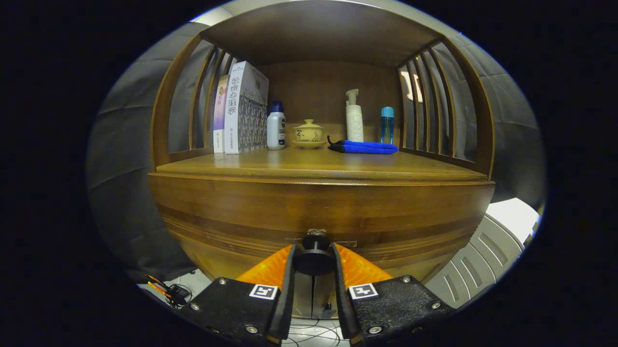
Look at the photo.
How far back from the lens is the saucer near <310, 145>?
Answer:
36.7 centimetres
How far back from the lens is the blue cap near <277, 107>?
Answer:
33.3 centimetres
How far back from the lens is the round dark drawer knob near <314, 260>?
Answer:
11.4 centimetres
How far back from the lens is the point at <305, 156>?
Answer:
25.3 centimetres
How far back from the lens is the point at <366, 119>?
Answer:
44.9 centimetres
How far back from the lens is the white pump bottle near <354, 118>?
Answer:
37.2 centimetres
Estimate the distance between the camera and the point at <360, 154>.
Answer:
29.1 centimetres
